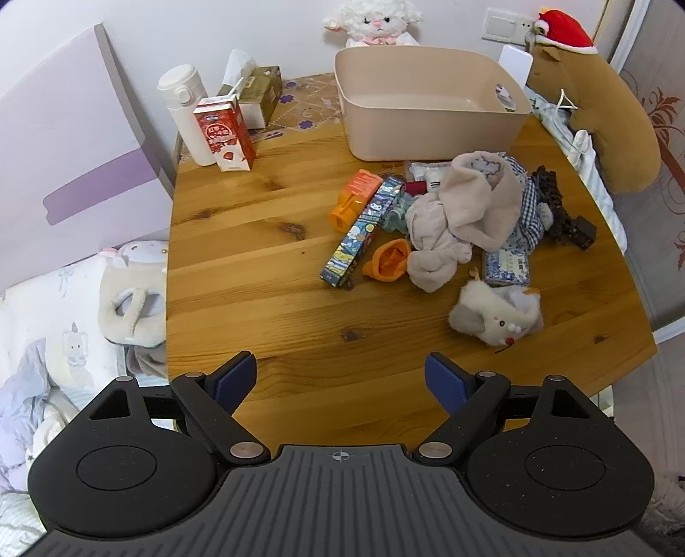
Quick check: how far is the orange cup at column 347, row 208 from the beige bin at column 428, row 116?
16.8 centimeters.
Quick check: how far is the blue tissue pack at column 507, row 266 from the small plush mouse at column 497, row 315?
8.2 centimeters.
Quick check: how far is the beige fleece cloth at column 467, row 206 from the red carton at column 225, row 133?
34.4 centimeters.
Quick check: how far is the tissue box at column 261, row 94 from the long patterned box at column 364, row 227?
31.7 centimeters.
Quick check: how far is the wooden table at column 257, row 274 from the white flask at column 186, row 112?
26.5 centimeters.
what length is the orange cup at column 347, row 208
8.8 centimeters.
